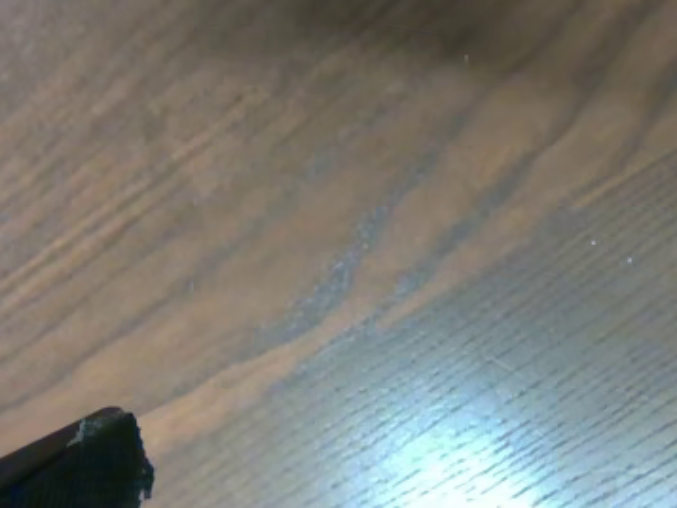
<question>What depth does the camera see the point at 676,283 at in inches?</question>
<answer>7.3 inches</answer>
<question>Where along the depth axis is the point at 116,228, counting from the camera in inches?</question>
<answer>9.0 inches</answer>
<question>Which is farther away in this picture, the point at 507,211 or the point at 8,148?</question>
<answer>the point at 8,148</answer>
